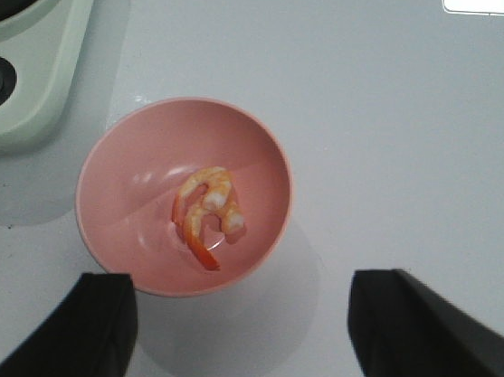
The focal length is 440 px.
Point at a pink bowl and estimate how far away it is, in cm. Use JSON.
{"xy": [138, 164], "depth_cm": 32.0}
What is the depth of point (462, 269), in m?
0.316
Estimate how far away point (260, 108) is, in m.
0.379
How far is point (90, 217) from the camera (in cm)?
28.0
